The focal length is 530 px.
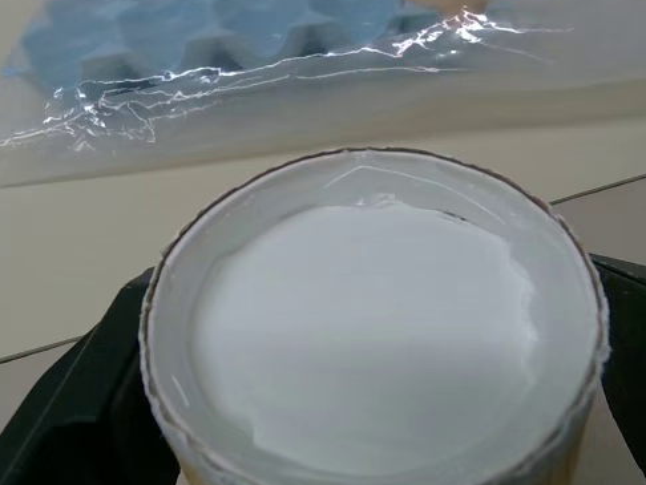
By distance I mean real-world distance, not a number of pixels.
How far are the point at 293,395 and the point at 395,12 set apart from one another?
0.202 m

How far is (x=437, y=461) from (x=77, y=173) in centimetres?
19.8

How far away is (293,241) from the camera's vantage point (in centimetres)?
7.4

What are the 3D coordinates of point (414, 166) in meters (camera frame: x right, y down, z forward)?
(0.013, -0.011, 0.077)

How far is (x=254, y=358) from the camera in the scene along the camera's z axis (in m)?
0.064

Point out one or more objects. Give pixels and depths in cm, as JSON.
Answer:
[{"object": "upturned paper cup", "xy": [375, 343], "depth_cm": 6.5}, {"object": "blue tray", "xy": [233, 23], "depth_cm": 23.1}]

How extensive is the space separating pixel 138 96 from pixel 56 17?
0.076 m

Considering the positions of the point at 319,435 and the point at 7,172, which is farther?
the point at 7,172

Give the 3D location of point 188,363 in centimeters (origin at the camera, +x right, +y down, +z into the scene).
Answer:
(-1.6, 1.4, 6.3)

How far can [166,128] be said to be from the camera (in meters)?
0.217

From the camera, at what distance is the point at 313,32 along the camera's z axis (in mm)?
221

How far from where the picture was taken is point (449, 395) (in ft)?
0.198

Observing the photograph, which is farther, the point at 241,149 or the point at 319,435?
the point at 241,149

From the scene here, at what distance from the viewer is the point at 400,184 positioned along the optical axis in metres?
0.077

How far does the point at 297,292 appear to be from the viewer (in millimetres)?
69

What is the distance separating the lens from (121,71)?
22.2cm
